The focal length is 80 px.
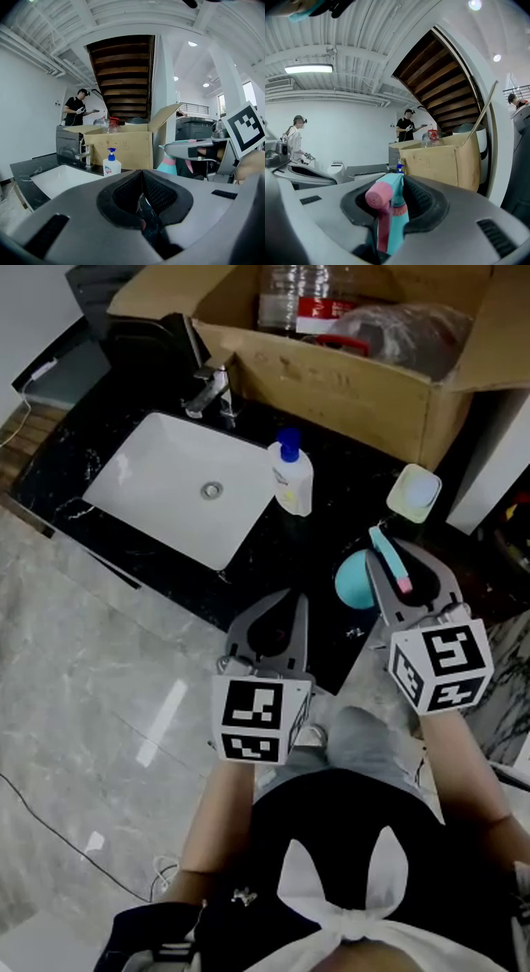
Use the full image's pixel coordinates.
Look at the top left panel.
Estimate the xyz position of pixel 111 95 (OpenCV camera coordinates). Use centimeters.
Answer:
(-59.8, -105.7, 210.0)

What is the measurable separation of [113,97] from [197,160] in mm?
2513

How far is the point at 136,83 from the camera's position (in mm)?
1701

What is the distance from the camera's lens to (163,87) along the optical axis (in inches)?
32.59

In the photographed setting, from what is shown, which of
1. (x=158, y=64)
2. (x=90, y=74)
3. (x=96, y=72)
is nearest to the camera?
(x=158, y=64)

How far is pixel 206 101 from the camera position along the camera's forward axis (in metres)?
2.82

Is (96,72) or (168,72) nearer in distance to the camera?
(168,72)

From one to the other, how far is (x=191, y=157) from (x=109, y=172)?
1.039ft

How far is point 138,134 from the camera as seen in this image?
47.4cm

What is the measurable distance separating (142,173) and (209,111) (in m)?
5.00

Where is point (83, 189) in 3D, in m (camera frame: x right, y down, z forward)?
(-0.045, 0.052, 0.057)

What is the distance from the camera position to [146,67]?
1.40 metres

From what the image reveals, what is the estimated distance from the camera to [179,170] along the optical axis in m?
0.74

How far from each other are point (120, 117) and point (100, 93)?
144.2 cm

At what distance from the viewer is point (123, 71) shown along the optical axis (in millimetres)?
1472

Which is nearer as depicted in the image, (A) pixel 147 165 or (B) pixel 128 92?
(A) pixel 147 165

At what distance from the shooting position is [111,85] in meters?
1.79

